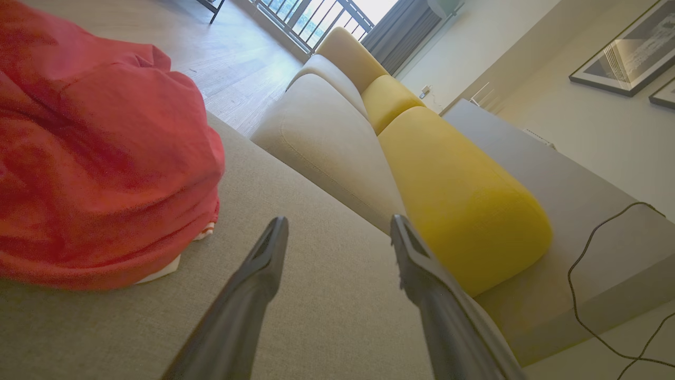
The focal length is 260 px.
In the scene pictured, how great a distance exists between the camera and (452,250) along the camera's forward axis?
0.76 metres

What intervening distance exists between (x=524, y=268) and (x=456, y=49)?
79.51 inches

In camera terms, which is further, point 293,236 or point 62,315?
point 293,236

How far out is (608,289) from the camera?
0.63m

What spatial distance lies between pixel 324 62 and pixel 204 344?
2.19m

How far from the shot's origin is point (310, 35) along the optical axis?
3.06 meters

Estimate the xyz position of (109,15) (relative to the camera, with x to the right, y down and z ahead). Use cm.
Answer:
(-91.6, -67.3, 100.1)

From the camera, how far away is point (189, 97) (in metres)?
0.20

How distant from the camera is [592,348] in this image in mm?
660

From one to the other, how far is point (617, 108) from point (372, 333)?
5.274ft

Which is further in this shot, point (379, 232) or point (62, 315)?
point (379, 232)

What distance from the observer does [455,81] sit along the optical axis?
6.125ft

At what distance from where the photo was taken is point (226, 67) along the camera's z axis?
1468mm

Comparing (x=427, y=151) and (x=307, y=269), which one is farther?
(x=427, y=151)

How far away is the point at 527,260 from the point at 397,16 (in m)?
3.00

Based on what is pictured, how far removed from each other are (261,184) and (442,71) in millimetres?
2206

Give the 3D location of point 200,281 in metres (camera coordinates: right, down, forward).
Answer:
(-0.114, 0.084, 0.216)

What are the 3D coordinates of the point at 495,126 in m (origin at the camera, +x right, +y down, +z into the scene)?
(0.821, -0.284, 1.325)

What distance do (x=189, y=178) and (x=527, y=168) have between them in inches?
48.44

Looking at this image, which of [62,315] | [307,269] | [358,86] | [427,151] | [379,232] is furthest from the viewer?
[358,86]

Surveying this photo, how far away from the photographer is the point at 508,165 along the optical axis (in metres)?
1.12

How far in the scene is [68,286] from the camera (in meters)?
0.14

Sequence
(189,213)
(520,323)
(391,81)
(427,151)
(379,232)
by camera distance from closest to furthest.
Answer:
(189,213) → (379,232) → (520,323) → (427,151) → (391,81)
